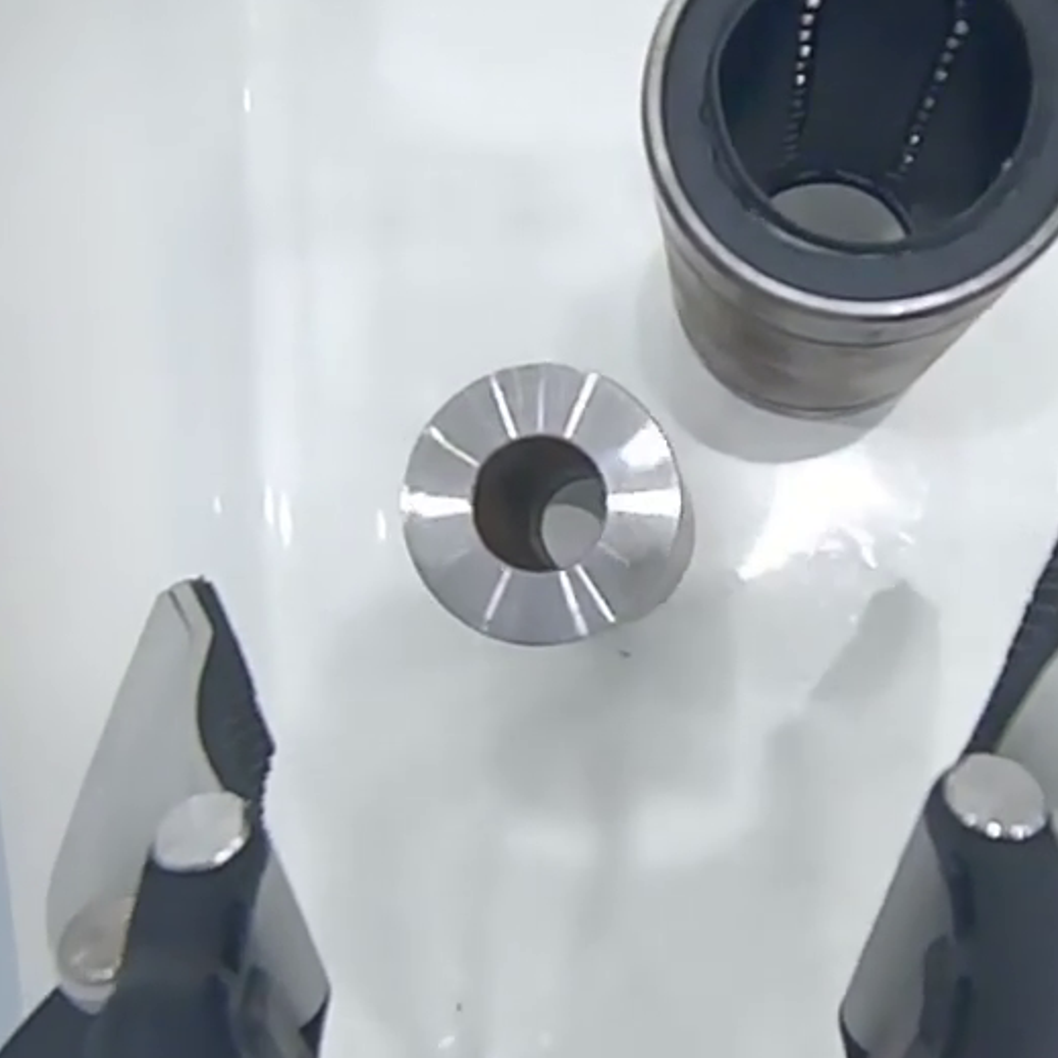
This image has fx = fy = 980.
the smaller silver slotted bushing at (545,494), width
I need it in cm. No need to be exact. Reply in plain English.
Edge to edge, the smaller silver slotted bushing at (545,494) spans 4 centimeters.
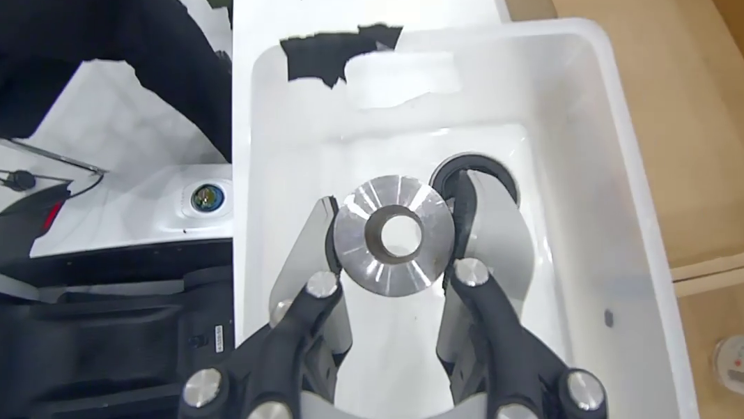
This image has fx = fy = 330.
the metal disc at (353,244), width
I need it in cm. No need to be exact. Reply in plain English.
Edge to edge, the metal disc at (353,244) spans 4 centimeters.
